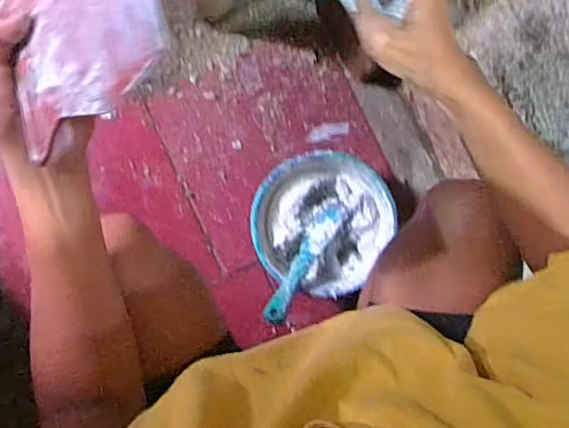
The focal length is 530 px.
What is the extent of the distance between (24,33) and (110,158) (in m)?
0.473

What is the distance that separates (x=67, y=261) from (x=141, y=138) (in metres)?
0.448

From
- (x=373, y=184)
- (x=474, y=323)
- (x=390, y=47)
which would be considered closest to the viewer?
(x=390, y=47)

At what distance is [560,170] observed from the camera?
1.314 feet

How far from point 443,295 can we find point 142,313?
0.885 feet

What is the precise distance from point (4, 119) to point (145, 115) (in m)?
0.467

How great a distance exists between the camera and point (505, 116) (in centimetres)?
39.4

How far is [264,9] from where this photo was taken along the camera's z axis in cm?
81.3

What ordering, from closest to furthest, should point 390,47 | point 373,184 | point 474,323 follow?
point 390,47 < point 474,323 < point 373,184

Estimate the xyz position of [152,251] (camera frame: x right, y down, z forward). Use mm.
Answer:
(-113, 32, 455)

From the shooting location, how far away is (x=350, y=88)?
0.826m

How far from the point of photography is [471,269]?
0.472 m

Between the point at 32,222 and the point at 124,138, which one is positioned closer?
the point at 32,222

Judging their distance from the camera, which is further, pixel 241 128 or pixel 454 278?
pixel 241 128

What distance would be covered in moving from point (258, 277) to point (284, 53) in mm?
349

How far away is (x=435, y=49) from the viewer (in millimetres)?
361

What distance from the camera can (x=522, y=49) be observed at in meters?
0.483

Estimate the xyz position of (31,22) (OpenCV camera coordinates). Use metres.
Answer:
(-0.156, -0.118, 0.328)

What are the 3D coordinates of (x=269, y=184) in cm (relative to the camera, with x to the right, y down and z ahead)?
(-2.1, -4.1, 74.5)

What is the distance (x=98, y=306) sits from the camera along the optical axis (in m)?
0.401

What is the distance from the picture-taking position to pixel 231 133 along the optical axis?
2.675 ft

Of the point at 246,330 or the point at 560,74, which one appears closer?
the point at 560,74

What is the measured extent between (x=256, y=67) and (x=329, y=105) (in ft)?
0.420
